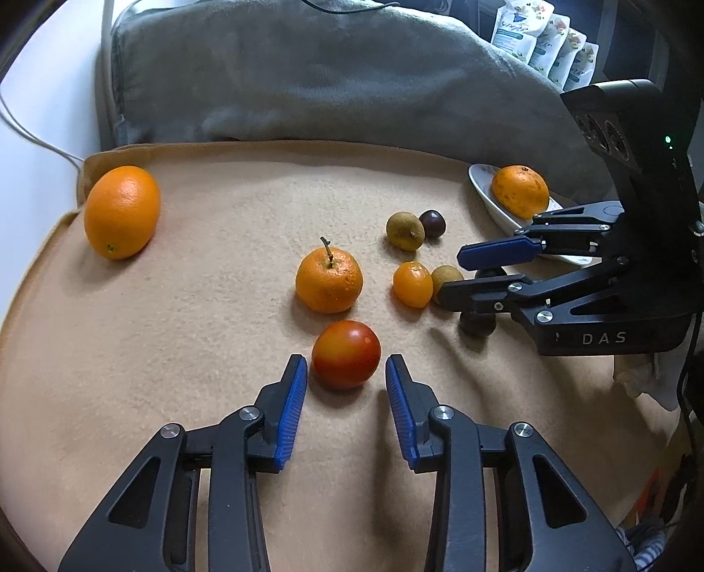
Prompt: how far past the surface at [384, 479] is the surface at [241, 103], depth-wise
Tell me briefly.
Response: Around 0.109 m, I think.

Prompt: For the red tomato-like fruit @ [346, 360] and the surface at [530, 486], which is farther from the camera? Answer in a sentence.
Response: The more distant is the red tomato-like fruit @ [346, 360].

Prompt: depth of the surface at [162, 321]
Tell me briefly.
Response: Around 0.128 m.

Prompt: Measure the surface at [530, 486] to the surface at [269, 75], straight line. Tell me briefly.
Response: Close to 0.316 m.

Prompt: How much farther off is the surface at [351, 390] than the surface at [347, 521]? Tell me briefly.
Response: 0.042 m more distance.

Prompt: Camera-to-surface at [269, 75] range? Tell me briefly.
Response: Depth: 0.188 m.

